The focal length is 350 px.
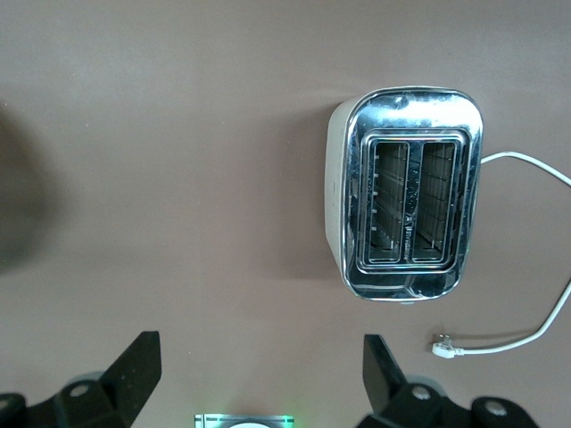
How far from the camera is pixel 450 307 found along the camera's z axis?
0.625 meters

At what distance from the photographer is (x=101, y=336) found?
2.032 feet

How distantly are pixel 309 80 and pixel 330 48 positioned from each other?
5.5 centimetres

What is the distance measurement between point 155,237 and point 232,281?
14.8 centimetres

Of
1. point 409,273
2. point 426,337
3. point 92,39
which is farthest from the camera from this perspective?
point 426,337

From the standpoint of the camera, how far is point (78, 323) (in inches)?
24.06

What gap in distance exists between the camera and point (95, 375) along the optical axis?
0.638 meters

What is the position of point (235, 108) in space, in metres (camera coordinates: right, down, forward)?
(-0.081, -0.164, 0.526)

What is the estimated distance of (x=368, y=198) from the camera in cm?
39.0

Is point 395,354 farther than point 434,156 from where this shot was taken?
Yes

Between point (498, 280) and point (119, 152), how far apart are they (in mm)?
679

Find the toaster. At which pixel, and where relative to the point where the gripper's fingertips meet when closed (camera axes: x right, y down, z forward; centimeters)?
(407, 206), offset (14.8, -7.0, 23.3)

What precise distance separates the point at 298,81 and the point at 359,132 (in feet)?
0.656

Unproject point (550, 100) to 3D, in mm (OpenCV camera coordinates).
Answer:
(412, -181, 536)

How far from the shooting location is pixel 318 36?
505mm

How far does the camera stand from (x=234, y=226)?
574 millimetres

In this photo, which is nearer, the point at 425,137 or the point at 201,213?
the point at 425,137

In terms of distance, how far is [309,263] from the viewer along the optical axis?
1.952 ft
